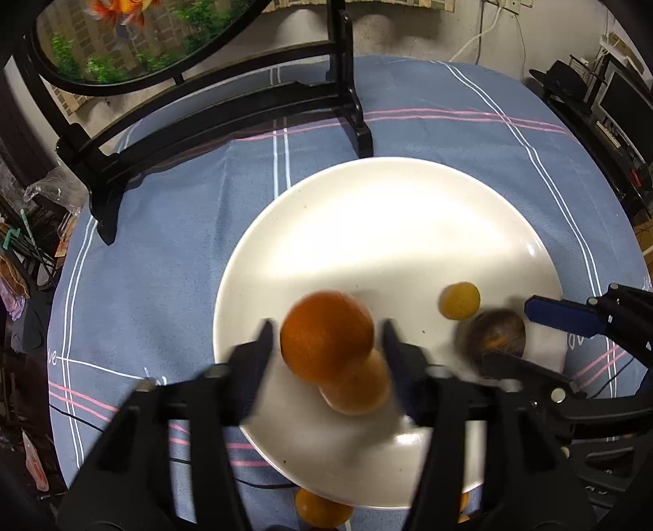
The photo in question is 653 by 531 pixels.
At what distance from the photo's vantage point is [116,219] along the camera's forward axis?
0.807 feet

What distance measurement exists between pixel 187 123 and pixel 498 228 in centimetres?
33.4

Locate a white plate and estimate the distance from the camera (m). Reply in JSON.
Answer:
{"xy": [367, 196], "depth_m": 0.197}

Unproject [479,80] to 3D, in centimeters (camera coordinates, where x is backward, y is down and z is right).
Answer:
(-29.0, -30.8, 26.5)

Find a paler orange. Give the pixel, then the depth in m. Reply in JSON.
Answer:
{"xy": [359, 392], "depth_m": 0.122}

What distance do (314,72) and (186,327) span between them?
40.9 centimetres

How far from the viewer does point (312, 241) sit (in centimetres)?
19.0

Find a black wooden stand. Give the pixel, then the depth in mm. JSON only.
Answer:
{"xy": [229, 106], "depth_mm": 227}

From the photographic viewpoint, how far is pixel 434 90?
0.911 ft

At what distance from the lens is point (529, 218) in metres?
0.19

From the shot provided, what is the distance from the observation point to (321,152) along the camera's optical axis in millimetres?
253

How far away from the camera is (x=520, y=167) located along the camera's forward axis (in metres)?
0.21

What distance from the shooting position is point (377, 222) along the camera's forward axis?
19.4cm

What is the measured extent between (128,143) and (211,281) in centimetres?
37.2

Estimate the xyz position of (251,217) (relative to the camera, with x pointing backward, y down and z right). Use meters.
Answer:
(-0.218, -0.037, -0.068)

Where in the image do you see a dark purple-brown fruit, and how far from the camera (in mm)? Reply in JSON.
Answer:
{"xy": [494, 331], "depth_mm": 129}

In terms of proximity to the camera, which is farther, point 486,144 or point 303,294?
point 486,144

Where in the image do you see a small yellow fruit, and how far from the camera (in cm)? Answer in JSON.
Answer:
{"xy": [459, 300], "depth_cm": 14.7}

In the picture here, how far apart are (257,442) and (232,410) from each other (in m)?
0.08

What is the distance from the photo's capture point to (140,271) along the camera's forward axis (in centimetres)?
20.3

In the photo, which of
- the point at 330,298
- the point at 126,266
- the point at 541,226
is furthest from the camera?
the point at 126,266

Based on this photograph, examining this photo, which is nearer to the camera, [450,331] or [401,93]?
[450,331]
